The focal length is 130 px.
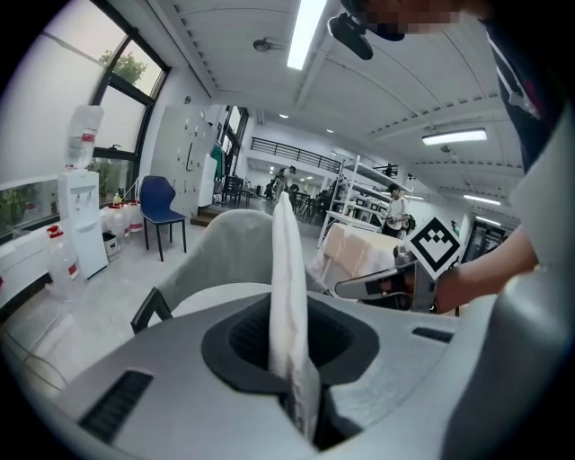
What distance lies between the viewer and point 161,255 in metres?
1.060

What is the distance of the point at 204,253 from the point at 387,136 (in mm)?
3693

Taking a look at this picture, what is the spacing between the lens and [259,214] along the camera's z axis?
1.583 ft

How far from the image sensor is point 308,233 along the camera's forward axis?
10.566ft

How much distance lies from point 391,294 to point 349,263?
460 mm

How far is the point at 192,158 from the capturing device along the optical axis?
1.708m

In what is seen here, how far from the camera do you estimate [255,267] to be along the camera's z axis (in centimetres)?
48.8

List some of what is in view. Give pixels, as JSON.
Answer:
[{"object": "cushion", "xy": [287, 288]}]

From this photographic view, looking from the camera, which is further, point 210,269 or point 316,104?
point 316,104

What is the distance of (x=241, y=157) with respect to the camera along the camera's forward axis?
3.740 meters

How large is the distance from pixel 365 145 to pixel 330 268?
3.535 m

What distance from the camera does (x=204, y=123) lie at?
1664 mm

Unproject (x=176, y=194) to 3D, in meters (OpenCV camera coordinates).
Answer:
(-1.567, -0.486, 1.584)

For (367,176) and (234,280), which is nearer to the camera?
(234,280)

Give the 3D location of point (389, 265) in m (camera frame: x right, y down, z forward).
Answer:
(0.394, 0.142, 0.446)

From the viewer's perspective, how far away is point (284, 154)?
12.051ft

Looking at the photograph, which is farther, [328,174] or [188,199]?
[328,174]

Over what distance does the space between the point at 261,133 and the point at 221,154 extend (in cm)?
153.6
